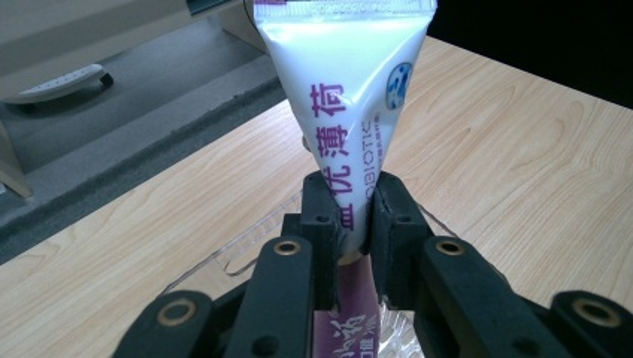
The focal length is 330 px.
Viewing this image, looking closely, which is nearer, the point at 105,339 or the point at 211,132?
the point at 105,339

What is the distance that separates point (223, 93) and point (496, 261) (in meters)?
1.397

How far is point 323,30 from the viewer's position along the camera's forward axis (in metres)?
0.074

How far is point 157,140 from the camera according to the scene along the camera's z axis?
1.269 meters

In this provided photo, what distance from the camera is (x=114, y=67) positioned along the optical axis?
5.449ft

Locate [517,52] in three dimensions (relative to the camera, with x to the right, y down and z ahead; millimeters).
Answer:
(638, -402, 1023)

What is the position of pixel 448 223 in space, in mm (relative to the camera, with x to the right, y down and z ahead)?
(107, 36, 263)

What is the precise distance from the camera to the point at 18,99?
1.356m

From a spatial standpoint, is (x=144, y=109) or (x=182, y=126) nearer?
(x=182, y=126)

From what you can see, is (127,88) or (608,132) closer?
(608,132)

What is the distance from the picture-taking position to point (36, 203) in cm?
110.6

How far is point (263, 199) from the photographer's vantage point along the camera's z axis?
293 millimetres

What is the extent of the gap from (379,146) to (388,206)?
0.053ft

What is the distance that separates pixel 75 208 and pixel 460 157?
123.5 centimetres

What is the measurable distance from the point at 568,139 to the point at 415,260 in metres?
0.327

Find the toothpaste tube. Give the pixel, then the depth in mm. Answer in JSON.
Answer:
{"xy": [344, 97], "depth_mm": 77}

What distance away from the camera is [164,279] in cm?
25.0

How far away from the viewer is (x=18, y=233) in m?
1.031
